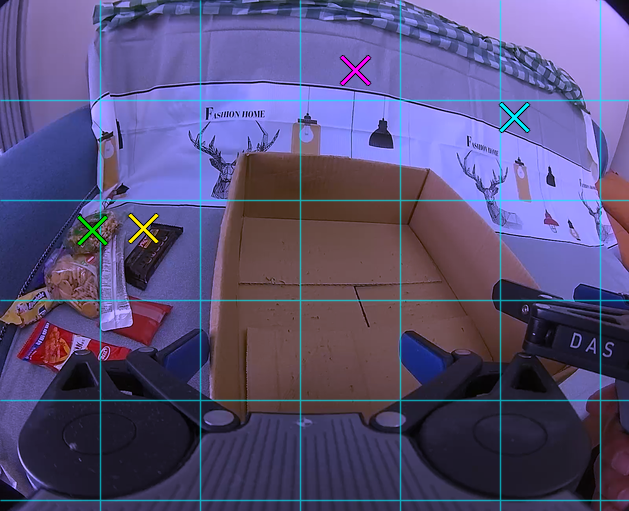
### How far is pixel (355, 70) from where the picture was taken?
20.4 inches

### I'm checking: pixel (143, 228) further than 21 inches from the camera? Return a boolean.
false

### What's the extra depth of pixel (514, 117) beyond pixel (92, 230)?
11.8 inches

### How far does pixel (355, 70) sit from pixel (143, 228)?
20.3 inches

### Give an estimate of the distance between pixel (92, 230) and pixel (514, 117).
38.5 inches

